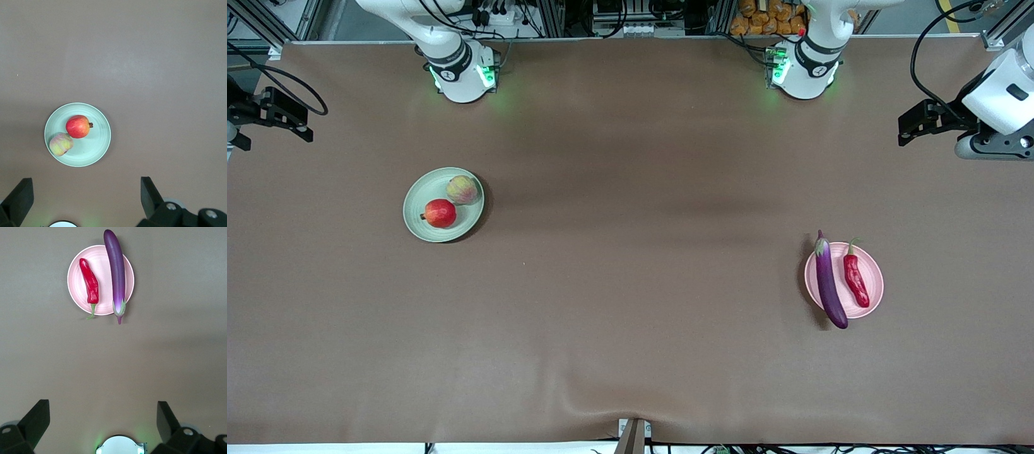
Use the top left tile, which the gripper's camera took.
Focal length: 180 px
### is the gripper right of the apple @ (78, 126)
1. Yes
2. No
1.

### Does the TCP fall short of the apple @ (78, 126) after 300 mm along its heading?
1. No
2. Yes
2.

